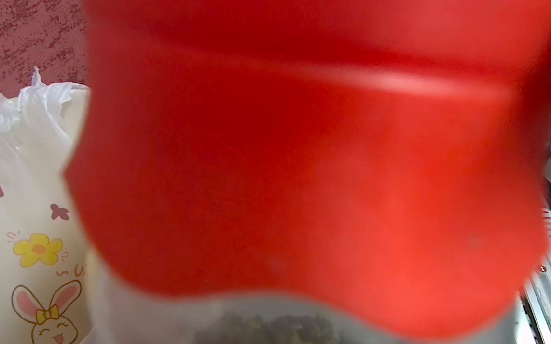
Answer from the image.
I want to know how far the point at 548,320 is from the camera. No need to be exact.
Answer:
Measured from the camera, the point at 548,320 is 383 millimeters away.
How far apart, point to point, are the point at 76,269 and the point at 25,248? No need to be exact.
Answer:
The direct distance between the point at 76,269 and the point at 25,248 works out to 51 millimeters.
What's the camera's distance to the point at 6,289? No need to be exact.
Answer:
The z-distance from the camera to the point at 6,289 is 287 millimeters.
